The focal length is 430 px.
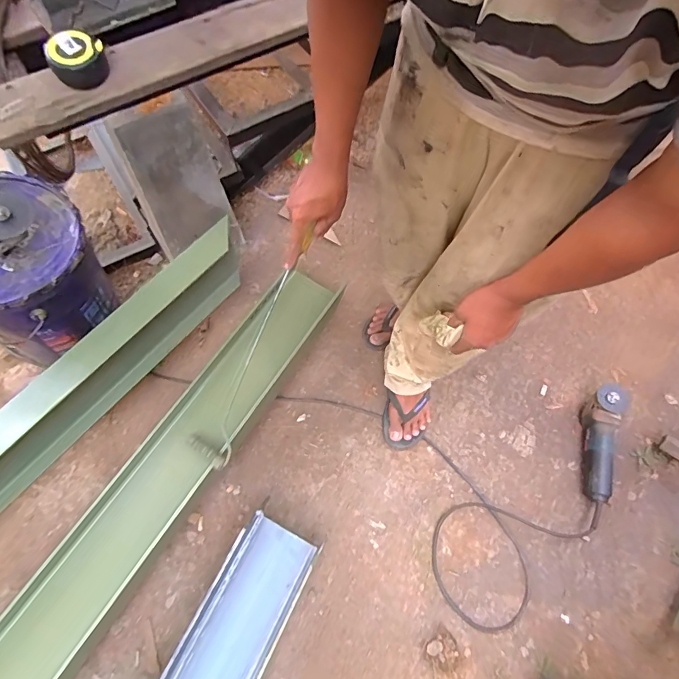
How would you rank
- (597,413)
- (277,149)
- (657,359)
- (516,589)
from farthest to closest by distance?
1. (277,149)
2. (657,359)
3. (597,413)
4. (516,589)

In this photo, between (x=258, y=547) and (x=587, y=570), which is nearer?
(x=258, y=547)

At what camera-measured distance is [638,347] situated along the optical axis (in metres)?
1.200

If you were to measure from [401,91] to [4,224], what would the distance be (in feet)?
2.381

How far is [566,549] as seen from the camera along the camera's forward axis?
3.116ft

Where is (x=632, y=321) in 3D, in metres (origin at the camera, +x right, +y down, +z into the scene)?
(0.838, -0.051, 1.239)

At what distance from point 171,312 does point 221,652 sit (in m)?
0.701

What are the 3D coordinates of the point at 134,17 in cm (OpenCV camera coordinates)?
(-33.7, -52.8, 71.2)

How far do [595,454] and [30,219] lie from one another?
128.6 cm

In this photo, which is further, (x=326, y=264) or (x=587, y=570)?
(x=326, y=264)

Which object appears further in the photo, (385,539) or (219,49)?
(385,539)

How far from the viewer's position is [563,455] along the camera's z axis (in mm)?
1050

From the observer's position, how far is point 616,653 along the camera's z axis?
2.828 ft

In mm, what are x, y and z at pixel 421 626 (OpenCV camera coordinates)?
(168, 585, 882)

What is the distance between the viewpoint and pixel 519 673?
84.5 centimetres

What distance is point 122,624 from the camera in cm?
87.6

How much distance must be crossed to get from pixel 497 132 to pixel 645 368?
0.989 meters

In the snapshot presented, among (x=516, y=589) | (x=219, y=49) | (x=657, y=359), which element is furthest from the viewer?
(x=657, y=359)

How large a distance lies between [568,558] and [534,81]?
39.46 inches

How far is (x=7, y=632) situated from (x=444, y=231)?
101.7 centimetres

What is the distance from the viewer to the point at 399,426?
3.398 feet

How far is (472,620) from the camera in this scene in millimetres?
879

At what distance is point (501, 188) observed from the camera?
0.529 metres
